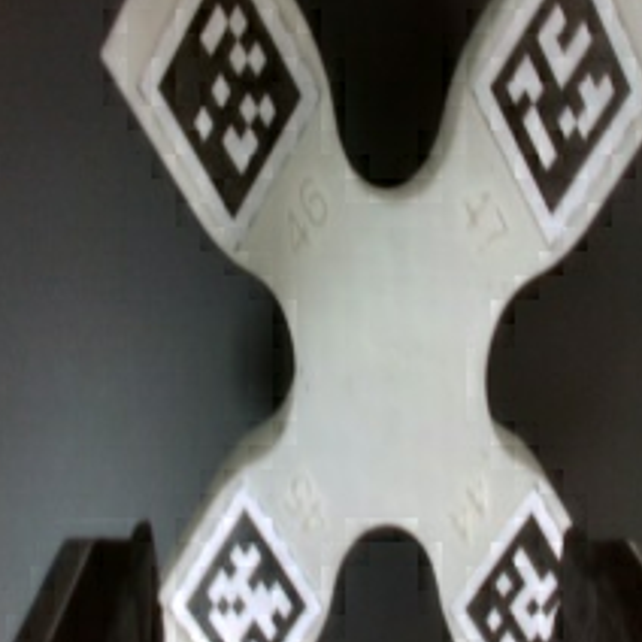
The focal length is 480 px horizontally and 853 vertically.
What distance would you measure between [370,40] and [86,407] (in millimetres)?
104

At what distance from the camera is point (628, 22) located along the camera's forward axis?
91 mm

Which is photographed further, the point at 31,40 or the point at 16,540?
the point at 16,540

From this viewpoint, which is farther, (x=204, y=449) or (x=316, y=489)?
(x=204, y=449)

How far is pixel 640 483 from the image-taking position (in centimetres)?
15.2

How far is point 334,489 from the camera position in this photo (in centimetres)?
10.8

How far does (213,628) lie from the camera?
0.376 feet

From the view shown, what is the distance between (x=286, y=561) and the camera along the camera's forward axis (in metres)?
0.111

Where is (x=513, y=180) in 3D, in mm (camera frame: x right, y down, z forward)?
(39, -16, 96)

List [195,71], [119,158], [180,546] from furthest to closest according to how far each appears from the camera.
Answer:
[119,158] > [180,546] > [195,71]

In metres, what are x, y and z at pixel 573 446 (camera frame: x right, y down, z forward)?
(0.079, 0.022, 0.149)

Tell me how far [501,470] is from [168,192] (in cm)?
9.7

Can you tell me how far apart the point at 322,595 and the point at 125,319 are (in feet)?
0.247

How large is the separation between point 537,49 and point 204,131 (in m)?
0.066

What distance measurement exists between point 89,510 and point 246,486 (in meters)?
0.073

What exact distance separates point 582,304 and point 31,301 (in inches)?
6.41

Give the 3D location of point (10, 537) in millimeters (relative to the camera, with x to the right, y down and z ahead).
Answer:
(-100, 39, 155)

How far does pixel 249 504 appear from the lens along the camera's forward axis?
4.28 inches

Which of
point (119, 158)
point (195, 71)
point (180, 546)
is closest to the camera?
point (195, 71)

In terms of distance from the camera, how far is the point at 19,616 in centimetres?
16.0

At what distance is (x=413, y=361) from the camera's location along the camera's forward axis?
10.3 centimetres

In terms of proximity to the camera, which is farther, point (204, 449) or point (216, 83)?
point (204, 449)

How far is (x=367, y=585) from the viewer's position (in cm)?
15.5
